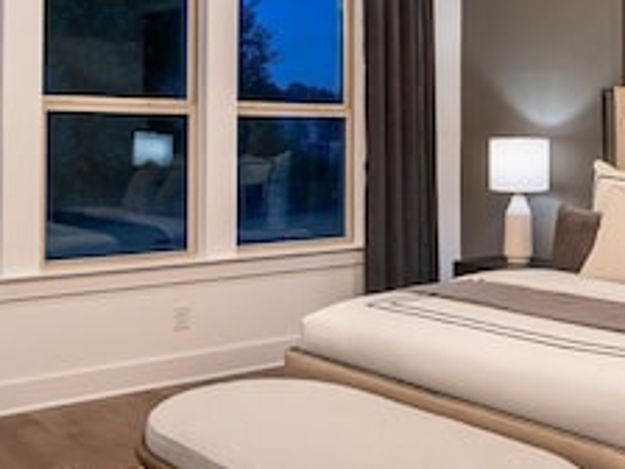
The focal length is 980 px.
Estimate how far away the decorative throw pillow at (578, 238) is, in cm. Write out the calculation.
Endpoints: (579, 206), (566, 271)
Real span ≈ 29.9 cm
Span in pixels = √((579 − 566)² + (271 − 206)²) = 66 px
Distance = focal length × real span / span in pixels = 980 × 29.9 / 66 = 444.0 cm
